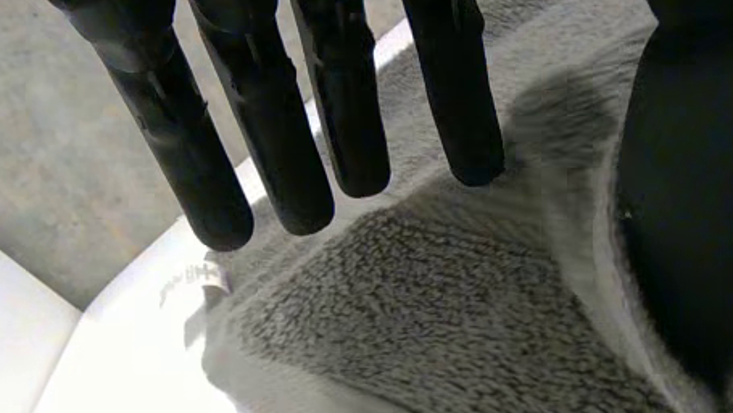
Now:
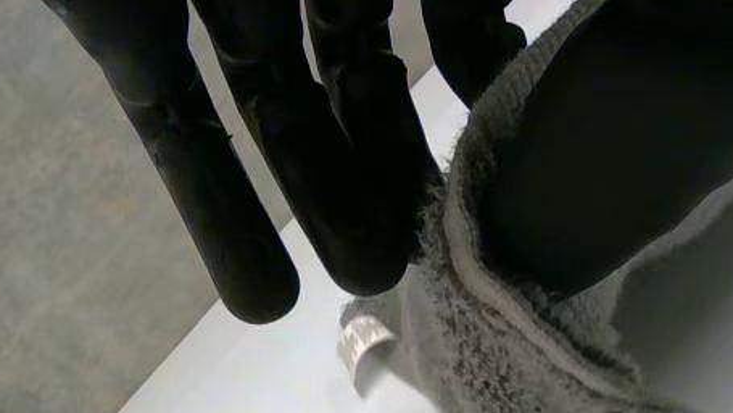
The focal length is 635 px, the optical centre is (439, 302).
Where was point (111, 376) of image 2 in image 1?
[129, 222]
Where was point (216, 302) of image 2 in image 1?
[244, 158]
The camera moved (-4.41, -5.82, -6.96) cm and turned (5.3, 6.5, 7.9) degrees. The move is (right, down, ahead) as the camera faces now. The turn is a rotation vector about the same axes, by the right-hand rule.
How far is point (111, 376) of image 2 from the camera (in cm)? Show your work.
In image 1: (129, 222)
Lens distortion: small
Corrected for the turn = (129, 222) rotated by (-5.3, -6.5, -7.9) degrees = (31, 329)
Disparity in x = 31 - 111 = -80 px
Pixels from centre = 31 - 439 = -408 px
Depth = (focal length × move right - pixels from centre × move ahead) / disparity = (635 × (-4.41) - (-408) × (-6.96)) / (-80) = (-2800.35 - 2839.68) / (-80) = -5640.03 / (-80) = 70.5 cm
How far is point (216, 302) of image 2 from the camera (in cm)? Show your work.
In image 1: (244, 158)
Lens distortion: small
Corrected for the turn = (244, 158) rotated by (-5.3, -6.5, -7.9) degrees = (151, 247)
Disparity in x = 151 - 216 = -65 px
Pixels from centre = 151 - 439 = -288 px
Depth = (focal length × move right - pixels from centre × move ahead) / disparity = (635 × (-4.41) - (-288) × (-6.96)) / (-65) = (-2800.35 - 2004.48) / (-65) = -4804.83 / (-65) = 73.9 cm
